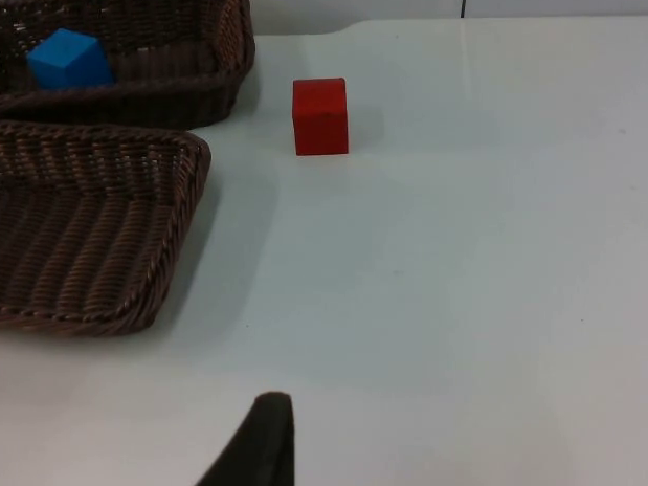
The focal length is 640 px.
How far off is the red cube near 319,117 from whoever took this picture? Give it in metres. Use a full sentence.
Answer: In this image, the depth of the red cube near 319,117 is roughly 0.562 metres.
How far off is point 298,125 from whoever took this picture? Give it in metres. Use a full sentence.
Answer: In this image, the depth of point 298,125 is roughly 0.568 metres.
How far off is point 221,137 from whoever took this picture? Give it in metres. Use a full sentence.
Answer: In this image, the depth of point 221,137 is roughly 0.620 metres.
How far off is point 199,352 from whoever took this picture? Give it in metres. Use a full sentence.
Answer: In this image, the depth of point 199,352 is roughly 0.459 metres.
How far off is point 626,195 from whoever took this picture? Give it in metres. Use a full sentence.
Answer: In this image, the depth of point 626,195 is roughly 0.539 metres.
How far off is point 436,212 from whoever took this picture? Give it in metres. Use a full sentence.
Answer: In this image, the depth of point 436,212 is roughly 0.540 metres.
